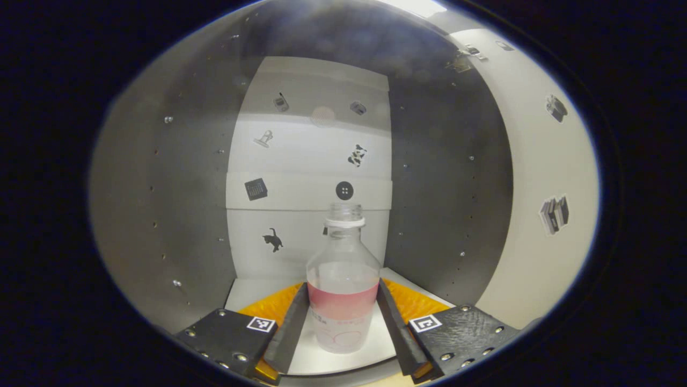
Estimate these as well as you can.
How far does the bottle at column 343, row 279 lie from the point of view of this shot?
The range from the camera to the bottle at column 343, row 279 is 10.2 centimeters.
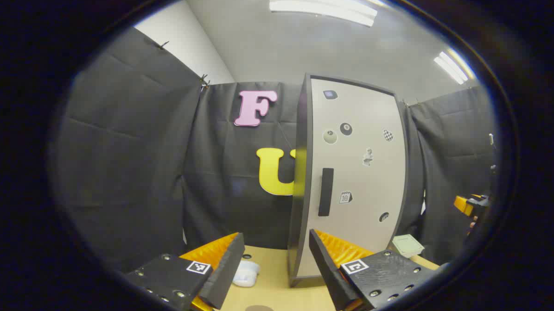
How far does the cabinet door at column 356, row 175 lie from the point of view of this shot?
The range from the camera to the cabinet door at column 356, row 175 is 35.6 centimeters.
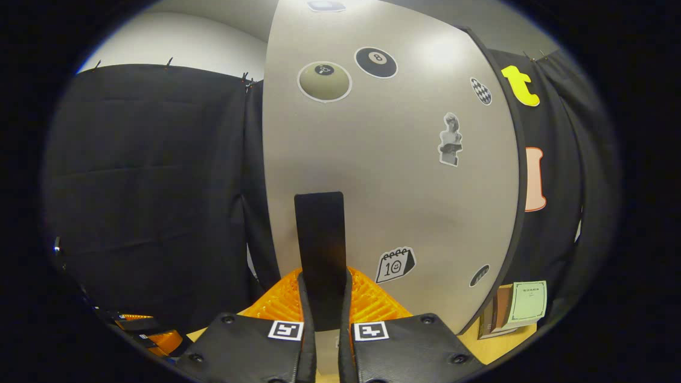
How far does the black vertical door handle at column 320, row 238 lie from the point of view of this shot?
The range from the camera to the black vertical door handle at column 320, row 238 is 12.0 centimeters.
